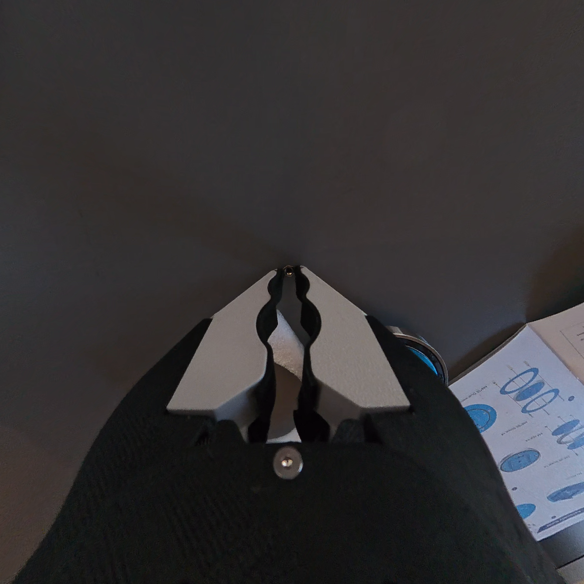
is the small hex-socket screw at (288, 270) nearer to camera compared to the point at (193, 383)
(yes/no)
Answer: No
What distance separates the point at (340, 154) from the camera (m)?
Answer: 0.131 metres
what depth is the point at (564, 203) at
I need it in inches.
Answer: 5.7 inches
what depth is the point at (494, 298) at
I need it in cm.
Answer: 16.7 centimetres
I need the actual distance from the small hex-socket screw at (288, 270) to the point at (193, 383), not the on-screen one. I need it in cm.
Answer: 9.7 centimetres
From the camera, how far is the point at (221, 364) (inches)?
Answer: 3.0 inches
